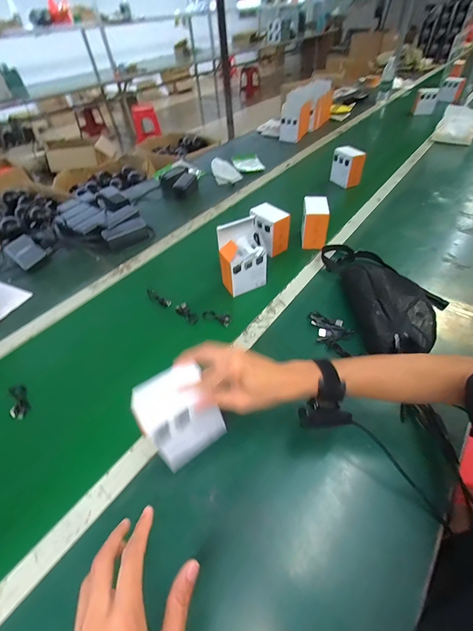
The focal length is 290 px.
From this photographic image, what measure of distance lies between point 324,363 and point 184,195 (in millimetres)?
918

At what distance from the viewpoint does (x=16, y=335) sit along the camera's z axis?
0.71m

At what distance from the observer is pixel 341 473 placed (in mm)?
451

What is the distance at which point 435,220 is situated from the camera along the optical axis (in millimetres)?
891

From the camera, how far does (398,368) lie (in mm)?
405

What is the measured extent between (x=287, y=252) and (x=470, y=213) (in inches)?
23.17

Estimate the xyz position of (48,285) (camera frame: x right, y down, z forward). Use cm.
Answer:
(-52.0, -8.4, 81.5)

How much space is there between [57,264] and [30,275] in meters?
0.08

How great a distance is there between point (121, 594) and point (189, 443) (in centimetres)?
20.6

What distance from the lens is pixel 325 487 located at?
1.440 feet

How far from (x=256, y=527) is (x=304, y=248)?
704 millimetres

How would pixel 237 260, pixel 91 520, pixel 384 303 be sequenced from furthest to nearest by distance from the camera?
pixel 237 260, pixel 384 303, pixel 91 520

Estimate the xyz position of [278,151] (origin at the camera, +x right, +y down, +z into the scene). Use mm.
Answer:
(229, -892, 1598)

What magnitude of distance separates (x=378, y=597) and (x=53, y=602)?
404 millimetres

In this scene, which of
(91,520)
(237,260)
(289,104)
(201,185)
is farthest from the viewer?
(289,104)

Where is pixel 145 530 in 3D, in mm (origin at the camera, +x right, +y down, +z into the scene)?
(-89, 210, 288)

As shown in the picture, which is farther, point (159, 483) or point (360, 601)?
point (159, 483)

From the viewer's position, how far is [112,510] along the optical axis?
43.3cm

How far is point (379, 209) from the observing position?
914 mm

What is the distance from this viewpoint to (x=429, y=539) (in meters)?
0.39

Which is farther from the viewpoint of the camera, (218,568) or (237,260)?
(237,260)

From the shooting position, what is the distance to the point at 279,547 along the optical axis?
15.94 inches

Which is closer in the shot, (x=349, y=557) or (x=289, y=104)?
(x=349, y=557)
